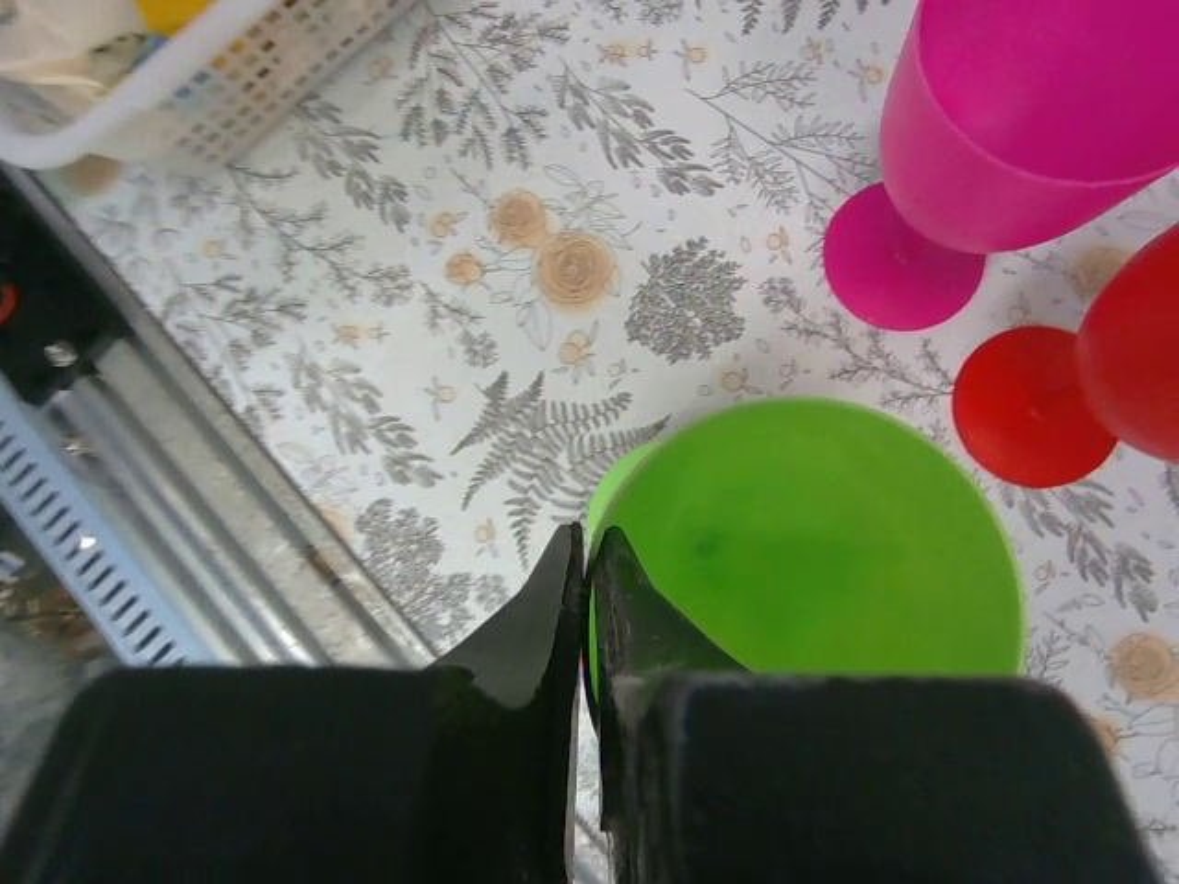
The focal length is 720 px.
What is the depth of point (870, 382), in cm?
34.2
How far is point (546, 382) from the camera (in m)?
0.363
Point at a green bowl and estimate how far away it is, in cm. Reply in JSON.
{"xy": [820, 542], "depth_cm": 16.6}
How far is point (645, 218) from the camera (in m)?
0.363
